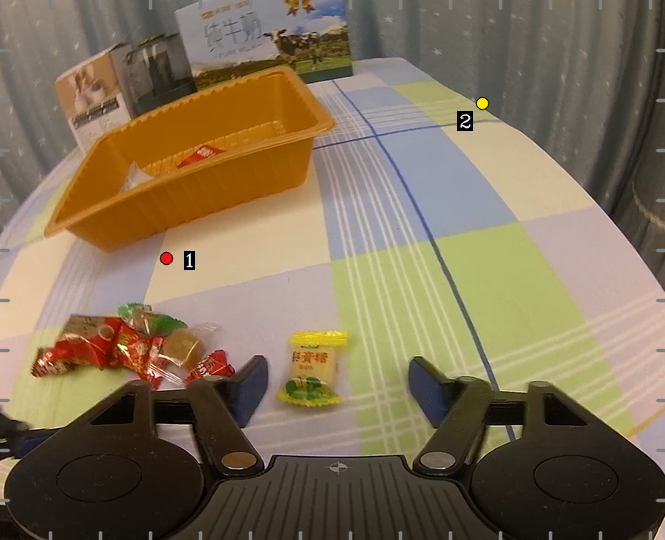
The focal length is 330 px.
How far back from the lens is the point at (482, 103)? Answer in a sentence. By my estimate, the point at (482, 103) is 797mm from the camera.
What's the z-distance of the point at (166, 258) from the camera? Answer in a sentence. The distance from the camera to the point at (166, 258) is 260mm.
